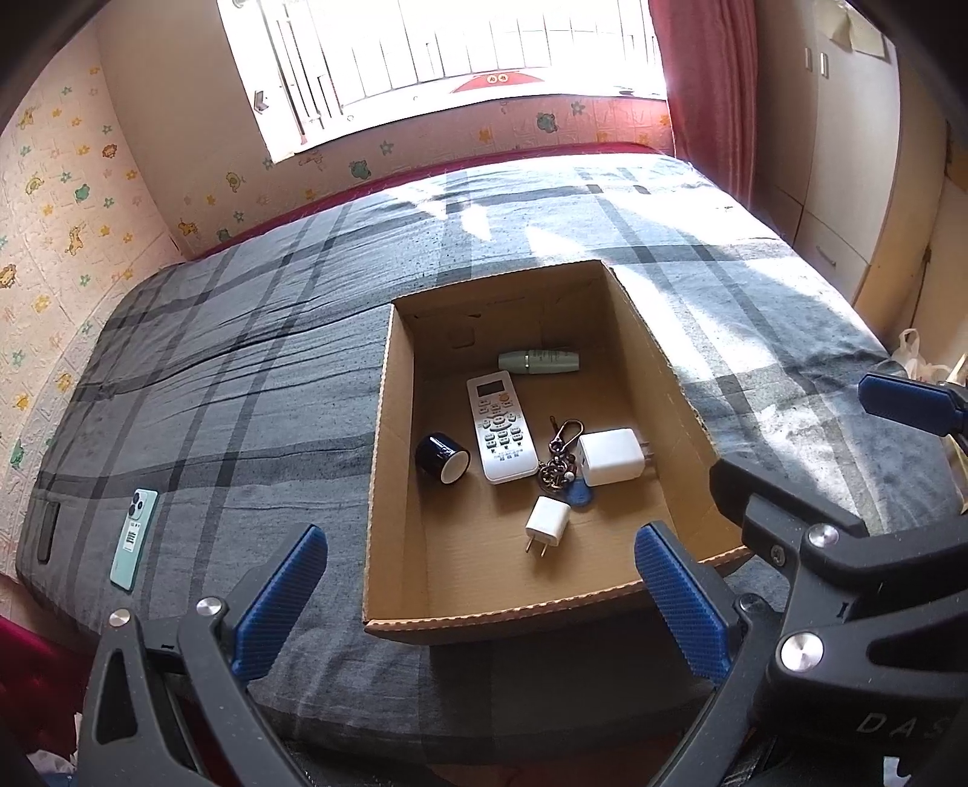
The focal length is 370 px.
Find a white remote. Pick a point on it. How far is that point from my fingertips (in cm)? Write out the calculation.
Where the fingertips would meet: at (476, 515), depth ≈ 13.1 cm
White remote: at (509, 457), depth ≈ 31.6 cm
Forward = object depth − fingertip depth = 31.6 − 13.1 = 18.5 cm
Right of the fingertips ≈ 2.7 cm
Down from the fingertips ≈ -0.1 cm
Straight-line distance = √(forward² + right² + down²) = √(18.5² + 2.7² + (-0.1)²) = 18.7 cm
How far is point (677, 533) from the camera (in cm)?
26.2
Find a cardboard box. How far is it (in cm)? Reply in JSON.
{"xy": [452, 572], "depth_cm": 28.9}
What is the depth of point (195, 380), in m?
0.55
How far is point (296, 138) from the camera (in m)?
1.08
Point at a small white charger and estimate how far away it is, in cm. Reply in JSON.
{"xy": [546, 525], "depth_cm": 27.0}
